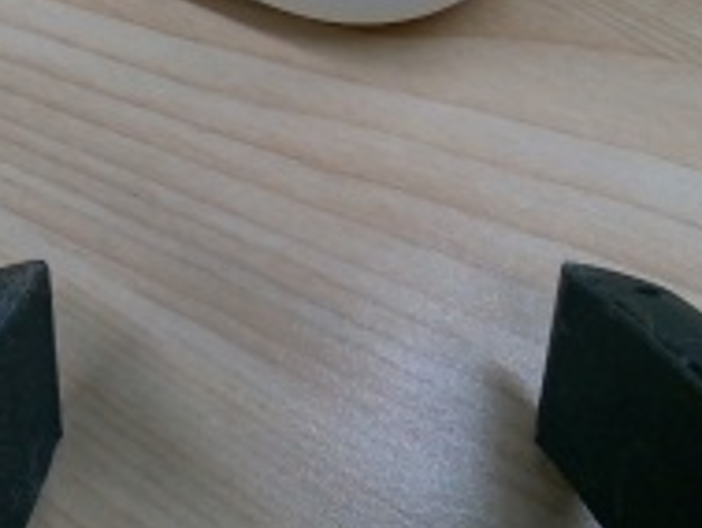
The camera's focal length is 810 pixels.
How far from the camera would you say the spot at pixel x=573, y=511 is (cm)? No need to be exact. 10 cm
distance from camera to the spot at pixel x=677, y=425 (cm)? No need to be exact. 7 cm
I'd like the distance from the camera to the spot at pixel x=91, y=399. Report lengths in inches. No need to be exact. 4 in
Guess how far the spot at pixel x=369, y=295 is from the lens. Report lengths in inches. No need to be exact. 5 in
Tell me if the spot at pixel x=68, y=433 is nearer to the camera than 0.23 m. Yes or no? Yes
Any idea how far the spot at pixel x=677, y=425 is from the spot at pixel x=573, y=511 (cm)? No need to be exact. 4 cm
